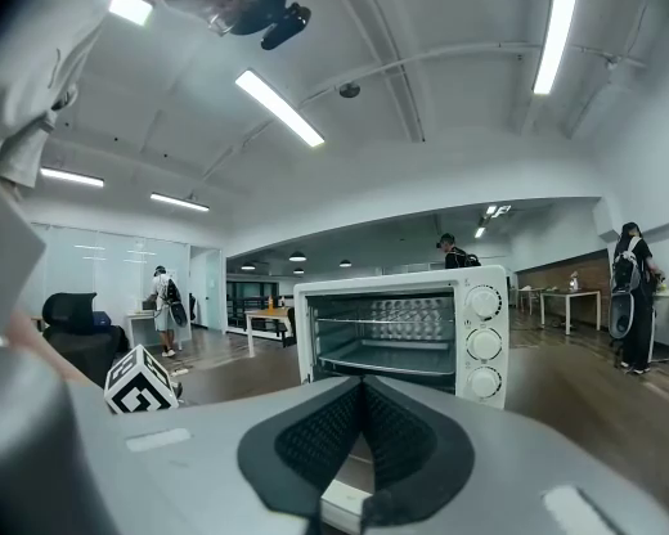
How much distance lies between the spot at (x=412, y=145) and the spot at (x=454, y=299), point to point, in metres?
3.14

How much distance lies between the spot at (x=340, y=192) and the spot at (x=351, y=338), point to point, in metres?
3.05

How much distance lies between the spot at (x=441, y=206) and the spot at (x=486, y=211), point to point, in metres?
1.79

From this vantage point, how far off is the spot at (x=454, y=299), in metres?
0.27

How far is the spot at (x=351, y=338) from where the picture was taken, in metres?
0.55

What's the distance to the spot at (x=412, y=145) from the camera position, in metres?
2.56

